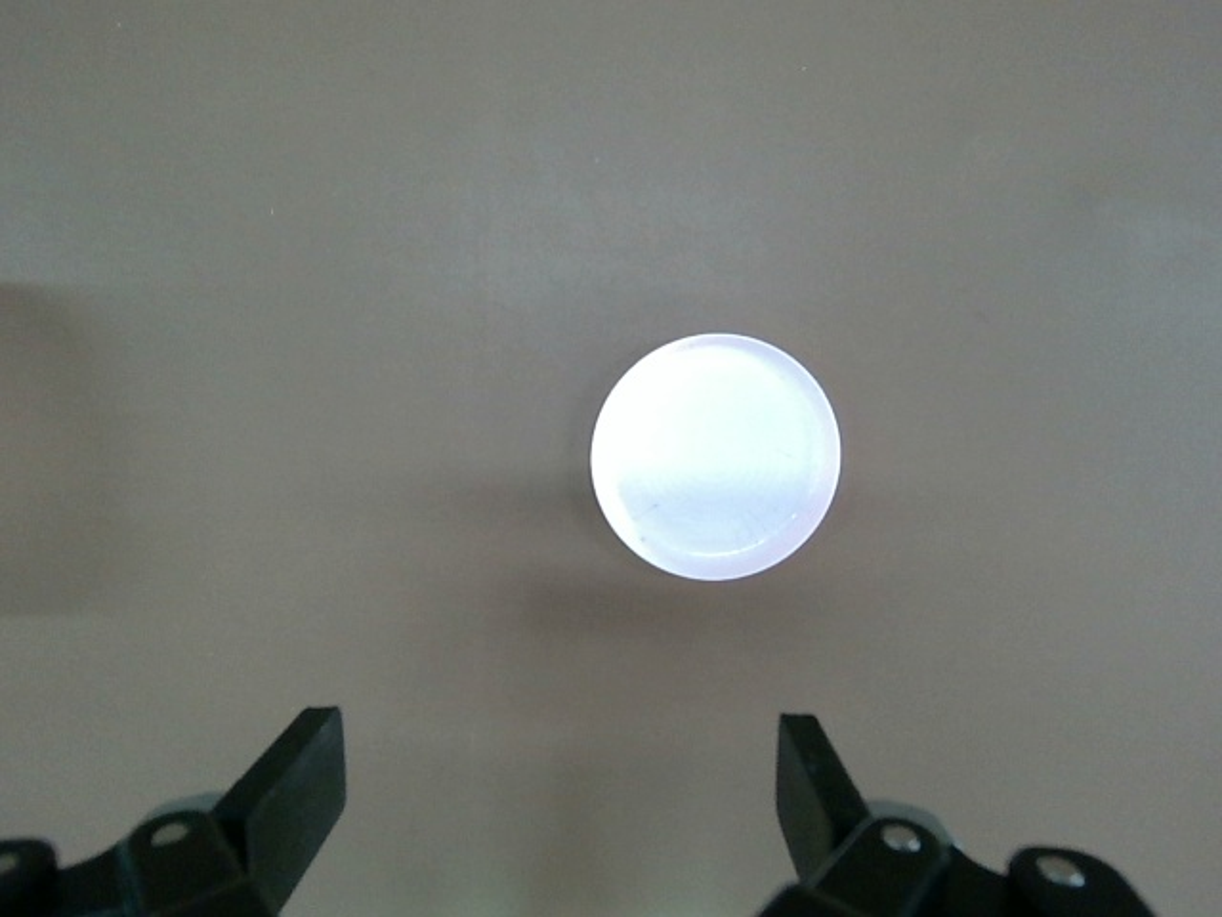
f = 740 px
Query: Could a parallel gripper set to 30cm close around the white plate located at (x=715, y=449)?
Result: Yep
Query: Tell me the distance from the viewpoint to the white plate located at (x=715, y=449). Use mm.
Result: 559mm
